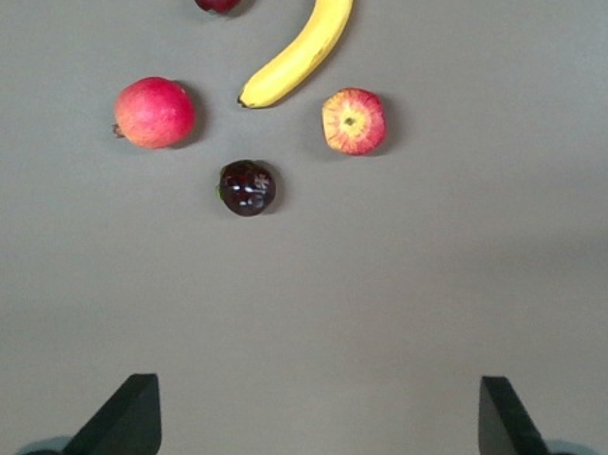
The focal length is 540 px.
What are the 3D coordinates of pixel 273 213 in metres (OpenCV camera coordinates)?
(-0.033, -0.017, 0.628)

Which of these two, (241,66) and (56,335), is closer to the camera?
(241,66)

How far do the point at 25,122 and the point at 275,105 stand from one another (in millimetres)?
296

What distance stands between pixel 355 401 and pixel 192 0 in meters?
0.496

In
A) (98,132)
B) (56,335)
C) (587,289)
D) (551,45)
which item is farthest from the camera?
(56,335)

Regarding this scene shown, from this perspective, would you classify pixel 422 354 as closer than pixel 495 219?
No

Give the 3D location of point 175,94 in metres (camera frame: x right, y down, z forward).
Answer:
(-0.133, -0.140, 0.575)

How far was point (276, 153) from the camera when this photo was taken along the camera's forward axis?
0.616 meters

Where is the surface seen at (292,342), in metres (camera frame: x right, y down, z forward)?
(-0.013, 0.134, 0.650)

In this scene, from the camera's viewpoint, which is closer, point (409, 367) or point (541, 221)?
point (541, 221)

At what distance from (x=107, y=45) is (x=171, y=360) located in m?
0.376

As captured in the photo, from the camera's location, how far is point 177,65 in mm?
616

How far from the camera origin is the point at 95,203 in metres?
0.659

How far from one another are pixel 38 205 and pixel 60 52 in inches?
7.12

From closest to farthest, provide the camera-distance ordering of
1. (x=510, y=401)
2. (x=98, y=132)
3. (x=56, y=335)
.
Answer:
(x=510, y=401) < (x=98, y=132) < (x=56, y=335)

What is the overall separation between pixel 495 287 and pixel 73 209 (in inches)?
19.65

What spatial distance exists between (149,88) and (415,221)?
0.317 meters

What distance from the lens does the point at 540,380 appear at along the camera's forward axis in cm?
61.0

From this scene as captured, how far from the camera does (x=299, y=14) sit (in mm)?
586

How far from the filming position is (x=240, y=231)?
638 millimetres

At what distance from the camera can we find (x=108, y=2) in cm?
61.6

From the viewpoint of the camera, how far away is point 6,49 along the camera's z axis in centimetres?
64.4

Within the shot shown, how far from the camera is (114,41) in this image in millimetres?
623
